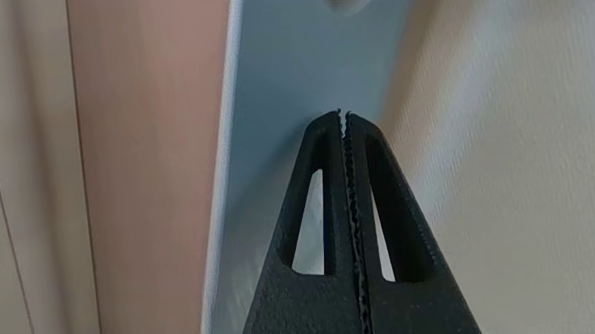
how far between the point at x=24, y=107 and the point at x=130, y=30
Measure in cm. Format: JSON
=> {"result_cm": 17.8}
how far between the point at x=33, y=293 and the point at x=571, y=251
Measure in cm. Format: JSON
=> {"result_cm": 67.7}
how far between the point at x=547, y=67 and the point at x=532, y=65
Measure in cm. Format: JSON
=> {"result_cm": 0.5}
